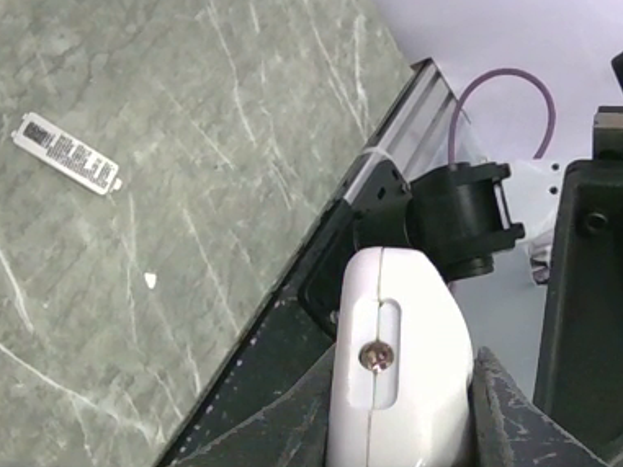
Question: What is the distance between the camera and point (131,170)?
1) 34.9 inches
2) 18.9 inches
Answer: 2

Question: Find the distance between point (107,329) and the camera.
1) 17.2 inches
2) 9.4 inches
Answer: 1

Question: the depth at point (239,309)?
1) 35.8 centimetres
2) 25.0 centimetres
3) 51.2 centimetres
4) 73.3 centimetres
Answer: 3

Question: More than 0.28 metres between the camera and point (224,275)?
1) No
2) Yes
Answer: 2

